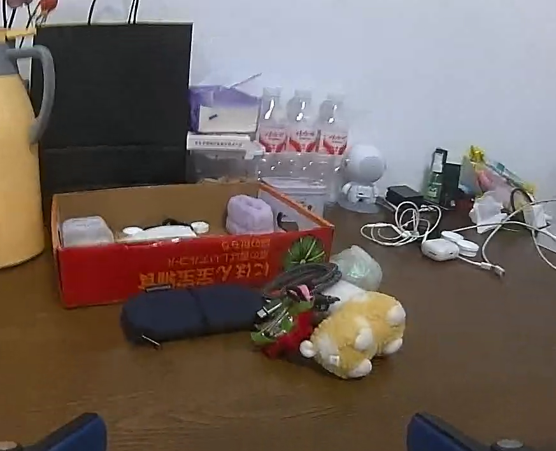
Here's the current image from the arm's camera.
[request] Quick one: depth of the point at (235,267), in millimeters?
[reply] 539
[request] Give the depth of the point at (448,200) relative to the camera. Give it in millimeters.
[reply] 1007
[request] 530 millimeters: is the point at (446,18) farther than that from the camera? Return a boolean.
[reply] true
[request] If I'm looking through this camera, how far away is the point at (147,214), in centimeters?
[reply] 70.1
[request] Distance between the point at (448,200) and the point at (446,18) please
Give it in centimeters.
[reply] 40.6
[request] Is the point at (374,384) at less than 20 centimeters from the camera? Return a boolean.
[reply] false
